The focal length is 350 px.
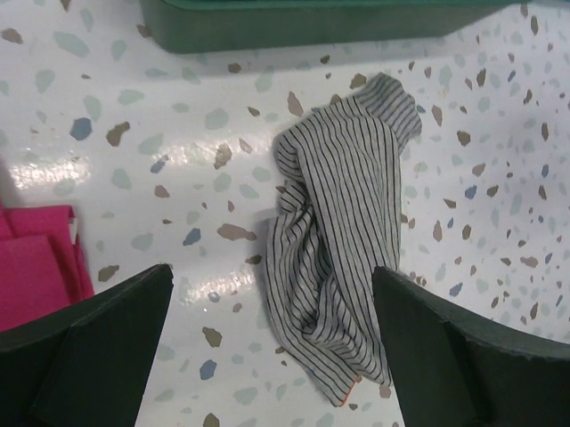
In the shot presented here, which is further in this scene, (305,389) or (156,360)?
(305,389)

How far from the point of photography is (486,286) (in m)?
0.373

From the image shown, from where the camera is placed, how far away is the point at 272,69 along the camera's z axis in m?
0.276

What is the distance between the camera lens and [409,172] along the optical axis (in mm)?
330

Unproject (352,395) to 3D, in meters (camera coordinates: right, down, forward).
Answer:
(0.056, 0.164, 0.315)

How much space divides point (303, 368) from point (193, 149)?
0.202 metres

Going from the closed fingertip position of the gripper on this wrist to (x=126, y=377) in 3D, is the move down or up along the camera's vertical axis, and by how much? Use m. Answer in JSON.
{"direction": "down", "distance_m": 0.025}

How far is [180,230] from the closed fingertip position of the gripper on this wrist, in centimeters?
13.0

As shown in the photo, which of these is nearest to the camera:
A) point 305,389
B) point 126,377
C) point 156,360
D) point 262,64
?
point 126,377

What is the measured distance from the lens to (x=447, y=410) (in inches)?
3.17

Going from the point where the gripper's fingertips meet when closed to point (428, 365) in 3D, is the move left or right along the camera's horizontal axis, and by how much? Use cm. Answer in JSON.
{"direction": "right", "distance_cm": 4.5}

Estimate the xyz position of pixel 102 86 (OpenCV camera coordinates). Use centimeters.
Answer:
(-12.7, -8.8, 23.3)

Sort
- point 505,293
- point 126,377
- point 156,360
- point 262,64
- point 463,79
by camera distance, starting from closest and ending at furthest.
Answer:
point 126,377 < point 156,360 < point 262,64 < point 463,79 < point 505,293

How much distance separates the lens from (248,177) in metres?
0.273

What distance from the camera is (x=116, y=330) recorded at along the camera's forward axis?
9.9cm

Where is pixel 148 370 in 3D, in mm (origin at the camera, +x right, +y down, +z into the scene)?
(-51, 56, 124)

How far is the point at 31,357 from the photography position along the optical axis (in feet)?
0.219

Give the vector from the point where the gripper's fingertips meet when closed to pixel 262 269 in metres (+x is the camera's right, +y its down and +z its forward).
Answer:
(-0.015, 0.019, 0.131)

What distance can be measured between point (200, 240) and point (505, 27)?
0.388m

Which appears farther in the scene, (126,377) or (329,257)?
(329,257)

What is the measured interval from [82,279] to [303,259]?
0.155 metres

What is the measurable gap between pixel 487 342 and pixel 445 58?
0.346 meters

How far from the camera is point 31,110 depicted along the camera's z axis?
0.219 m

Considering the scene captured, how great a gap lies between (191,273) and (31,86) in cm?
16.0

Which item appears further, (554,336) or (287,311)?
(554,336)

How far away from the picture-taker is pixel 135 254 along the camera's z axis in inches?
9.63
